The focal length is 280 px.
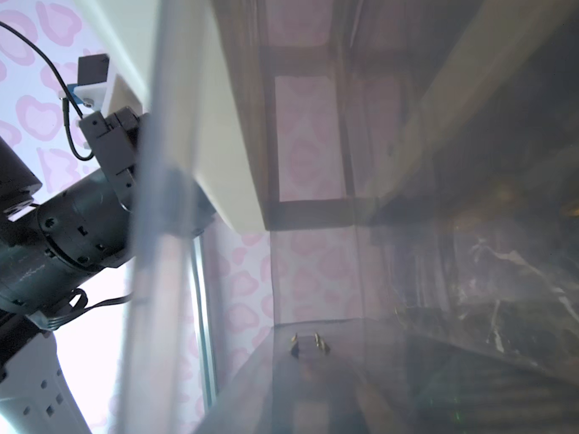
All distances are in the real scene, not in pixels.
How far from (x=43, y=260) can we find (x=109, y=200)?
0.053 metres

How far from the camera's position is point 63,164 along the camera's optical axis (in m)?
0.549

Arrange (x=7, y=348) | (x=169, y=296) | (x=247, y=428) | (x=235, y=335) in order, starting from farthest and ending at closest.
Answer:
(x=235, y=335)
(x=7, y=348)
(x=247, y=428)
(x=169, y=296)

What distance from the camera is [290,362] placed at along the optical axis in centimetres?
21.2

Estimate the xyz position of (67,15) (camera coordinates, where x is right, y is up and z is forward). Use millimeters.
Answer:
(-362, 308, 494)

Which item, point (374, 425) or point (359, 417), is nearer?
point (359, 417)

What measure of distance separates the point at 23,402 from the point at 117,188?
0.567 feet

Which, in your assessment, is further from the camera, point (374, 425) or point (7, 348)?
point (7, 348)

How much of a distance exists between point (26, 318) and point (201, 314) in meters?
0.378

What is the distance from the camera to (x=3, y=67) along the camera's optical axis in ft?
1.676

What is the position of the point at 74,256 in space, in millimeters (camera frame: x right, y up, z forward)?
(-133, -23, 186)

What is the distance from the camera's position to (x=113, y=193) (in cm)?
18.1

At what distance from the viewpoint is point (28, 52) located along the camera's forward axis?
0.508 m

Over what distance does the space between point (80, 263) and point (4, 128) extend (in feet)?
1.720

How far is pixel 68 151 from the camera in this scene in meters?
0.544

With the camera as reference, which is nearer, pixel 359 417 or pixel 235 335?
pixel 359 417

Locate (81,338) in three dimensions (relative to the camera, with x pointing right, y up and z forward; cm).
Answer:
(-43.6, -24.0, 62.9)

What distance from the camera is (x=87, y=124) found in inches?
6.93

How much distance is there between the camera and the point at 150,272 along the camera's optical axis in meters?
0.059

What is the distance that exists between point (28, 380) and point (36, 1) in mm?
552

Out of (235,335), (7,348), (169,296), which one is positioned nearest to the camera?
(169,296)

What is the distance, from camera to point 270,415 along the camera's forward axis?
71 millimetres

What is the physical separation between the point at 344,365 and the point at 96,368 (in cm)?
66.8
